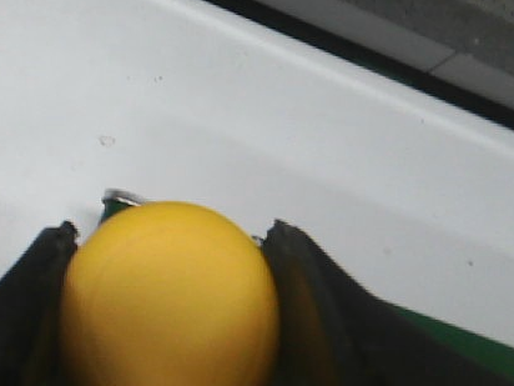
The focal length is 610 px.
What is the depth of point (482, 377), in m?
0.071
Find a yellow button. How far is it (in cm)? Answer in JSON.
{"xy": [170, 319], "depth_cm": 9.8}
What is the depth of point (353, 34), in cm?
39.9
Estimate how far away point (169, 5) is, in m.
0.393
